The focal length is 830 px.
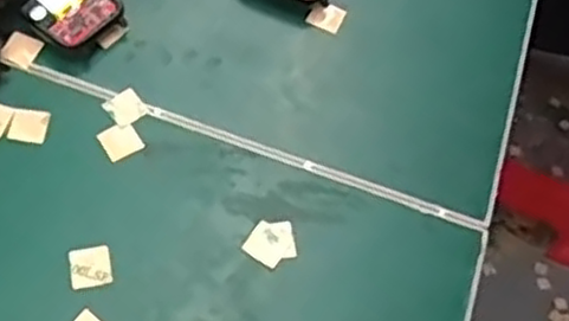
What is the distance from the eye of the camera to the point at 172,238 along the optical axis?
1.086ft

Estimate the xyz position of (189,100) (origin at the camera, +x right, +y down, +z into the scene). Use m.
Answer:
(-0.042, -0.027, 0.364)

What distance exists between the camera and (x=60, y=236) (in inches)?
12.92

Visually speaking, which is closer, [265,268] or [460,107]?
[265,268]

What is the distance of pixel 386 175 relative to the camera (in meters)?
0.36

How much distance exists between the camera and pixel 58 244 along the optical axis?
0.33 metres

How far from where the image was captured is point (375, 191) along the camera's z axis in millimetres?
352

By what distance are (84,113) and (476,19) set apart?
19.3 centimetres

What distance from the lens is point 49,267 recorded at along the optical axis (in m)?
0.32

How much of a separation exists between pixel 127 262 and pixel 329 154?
0.316ft

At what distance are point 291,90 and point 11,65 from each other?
125mm

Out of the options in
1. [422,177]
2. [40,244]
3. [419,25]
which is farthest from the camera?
[419,25]

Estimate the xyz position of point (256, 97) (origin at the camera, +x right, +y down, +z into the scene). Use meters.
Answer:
(-0.013, -0.028, 0.369)

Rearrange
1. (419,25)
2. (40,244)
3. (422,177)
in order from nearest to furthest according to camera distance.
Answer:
(40,244)
(422,177)
(419,25)

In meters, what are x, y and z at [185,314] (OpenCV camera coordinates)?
(-0.038, 0.058, 0.319)

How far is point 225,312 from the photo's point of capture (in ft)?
1.06

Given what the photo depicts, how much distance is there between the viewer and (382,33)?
0.40 m

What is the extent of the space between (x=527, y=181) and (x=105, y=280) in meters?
0.83

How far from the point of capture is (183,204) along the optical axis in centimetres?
33.8

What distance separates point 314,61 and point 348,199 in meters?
0.07

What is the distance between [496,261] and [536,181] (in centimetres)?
14.6

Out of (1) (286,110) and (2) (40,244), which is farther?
(1) (286,110)

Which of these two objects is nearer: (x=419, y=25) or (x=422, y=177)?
(x=422, y=177)
